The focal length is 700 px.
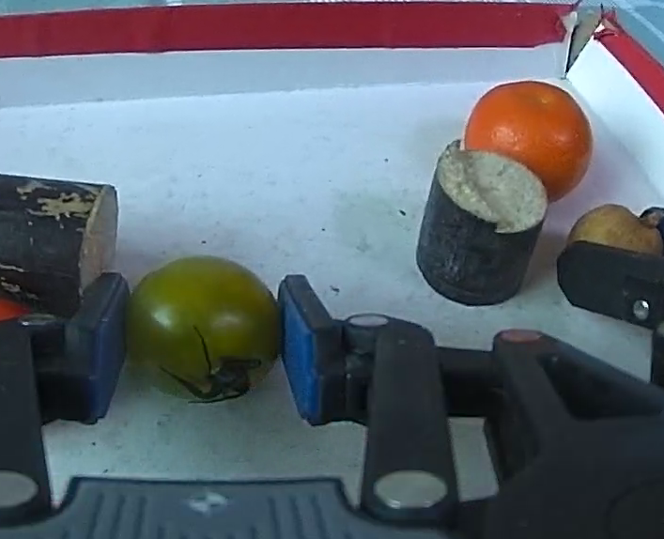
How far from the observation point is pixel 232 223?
20.2 cm

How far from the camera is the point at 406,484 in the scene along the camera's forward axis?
6.9 cm

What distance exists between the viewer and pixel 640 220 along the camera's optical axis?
19.9cm

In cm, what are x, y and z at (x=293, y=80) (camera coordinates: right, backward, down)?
(-1.3, -24.8, -6.9)

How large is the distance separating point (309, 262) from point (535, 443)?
0.127 meters

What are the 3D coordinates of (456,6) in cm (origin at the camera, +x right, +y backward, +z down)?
(5.1, -25.5, -9.9)

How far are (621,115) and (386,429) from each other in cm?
23.1

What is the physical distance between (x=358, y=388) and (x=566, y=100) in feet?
0.498

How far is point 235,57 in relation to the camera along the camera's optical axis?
0.236 metres

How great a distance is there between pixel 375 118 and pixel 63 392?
17.6 centimetres

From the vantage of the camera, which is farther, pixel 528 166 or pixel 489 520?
pixel 528 166

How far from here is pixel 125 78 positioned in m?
0.227

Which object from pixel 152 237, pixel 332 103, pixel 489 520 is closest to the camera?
pixel 489 520

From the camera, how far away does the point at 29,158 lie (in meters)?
0.204

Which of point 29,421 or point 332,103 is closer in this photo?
point 29,421

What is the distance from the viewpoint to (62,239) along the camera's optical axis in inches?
5.69

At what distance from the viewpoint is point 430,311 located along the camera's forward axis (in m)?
0.194

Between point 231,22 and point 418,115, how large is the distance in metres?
0.077

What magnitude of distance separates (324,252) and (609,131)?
14.3 cm

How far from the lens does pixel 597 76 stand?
0.276 meters

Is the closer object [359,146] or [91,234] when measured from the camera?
[91,234]

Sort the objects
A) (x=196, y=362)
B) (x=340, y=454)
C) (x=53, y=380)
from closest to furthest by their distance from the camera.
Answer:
(x=53, y=380) < (x=196, y=362) < (x=340, y=454)

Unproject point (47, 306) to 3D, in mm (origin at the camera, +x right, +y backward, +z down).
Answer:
(-63, -148, 10)
